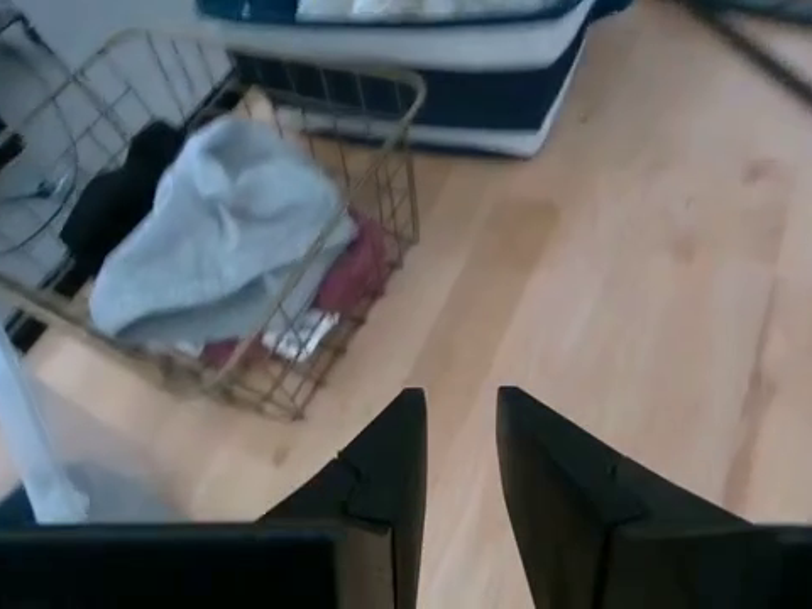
1. Tell me the along-axis distance from the gripper's tips to the light grey cloth seen at [225, 220]. (Unit: millimeters) Roughly is fine.
227 millimetres ahead.
2. What is the distance that the fingertips are from the maroon cloth seen at [352, 269], in millimeters? Roughly is fine.
Around 261 millimetres to the maroon cloth seen at [352, 269].
3. To center the gripper on the light grey cloth seen at [225, 220], go left or right?
Left, judging by the image.
